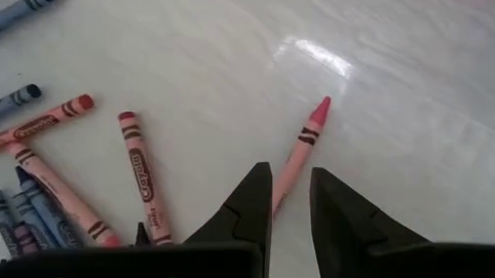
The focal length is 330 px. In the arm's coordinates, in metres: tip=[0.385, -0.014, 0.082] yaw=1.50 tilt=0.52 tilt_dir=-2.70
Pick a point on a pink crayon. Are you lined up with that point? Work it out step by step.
Pink crayon: at (284, 182)
Where the gripper would land: (312, 171)
Gap right in the image ~ -0.013 m
Gap up in the image ~ -0.005 m
Image right, in the arm's axes = (cos(yaw), sin(yaw)) = (cos(1.50), sin(1.50)) = (0.071, 0.997)
Image up, in the arm's axes = (-sin(yaw), cos(yaw)) = (-0.997, 0.071)
Move = gap right * image right + gap up * image up = -0.013 * (0.071, 0.997) + (-0.005) * (-0.997, 0.071) = (0.004, -0.013) m
Target = tip + move = (0.385, -0.014) + (0.004, -0.013) = (0.389, -0.027) m
Distance to move = sqrt(0.004**2 + (-0.013)**2) = 0.014 m
Lined up (within 0.02 m)? 0.014 < 0.02, so yes
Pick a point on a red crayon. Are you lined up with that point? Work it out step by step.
Red crayon: at (64, 113)
Where the gripper would land: (312, 171)
Gap right in the image ~ -0.135 m
Gap up in the image ~ 0.032 m
Image right, in the arm's axes = (cos(yaw), sin(yaw)) = (cos(1.50), sin(1.50)) = (0.071, 0.997)
Image up, in the arm's axes = (-sin(yaw), cos(yaw)) = (-0.997, 0.071)
Move = gap right * image right + gap up * image up = -0.135 * (0.071, 0.997) + 0.032 * (-0.997, 0.071) = (-0.041, -0.132) m
Target = tip + move = (0.385, -0.014) + (-0.041, -0.132) = (0.344, -0.146) m
Distance to move = sqrt((-0.041)**2 + (-0.132)**2) = 0.138 m
Lined up (within 0.02 m)? 0.138 >= 0.02, so no
